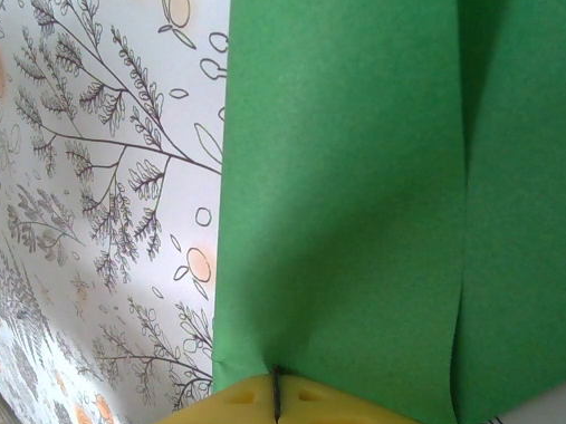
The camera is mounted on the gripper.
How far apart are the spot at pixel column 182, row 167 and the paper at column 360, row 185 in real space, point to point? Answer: 0.047 m
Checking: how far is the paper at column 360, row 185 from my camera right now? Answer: 0.063 m
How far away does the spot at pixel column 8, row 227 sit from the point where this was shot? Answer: 0.235 m
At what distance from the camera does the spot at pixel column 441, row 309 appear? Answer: 0.060 m
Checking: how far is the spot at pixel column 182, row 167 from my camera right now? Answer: 0.096 m
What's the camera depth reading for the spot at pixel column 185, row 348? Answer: 0.121 m
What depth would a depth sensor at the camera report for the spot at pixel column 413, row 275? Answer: 0.062 m
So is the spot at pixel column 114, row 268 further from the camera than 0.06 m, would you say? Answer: yes
